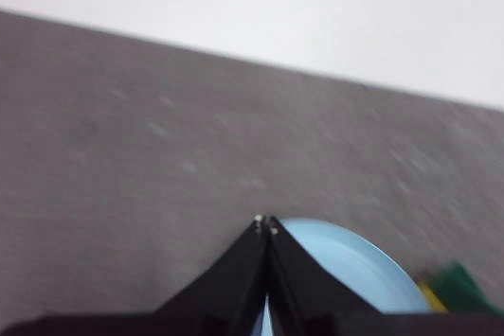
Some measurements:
**Question:** Say right or left: which way should the light-blue plate at (353, 273) move to be centred horizontally in this photo?
**Answer:** left

**Question:** Must the cloth at (457, 284) go left or right to be in the horizontal centre of the picture?
**Answer:** left

**Question:** Considering only down and up in the image, which one backs the gripper off from the light-blue plate at (353, 273)?
**Answer:** up

**Question:** Assess: does a 20 cm forward motion of the gripper take the fingertips past the light-blue plate at (353, 273)? Write 1 for yes and 0 for no.
**Answer:** 0

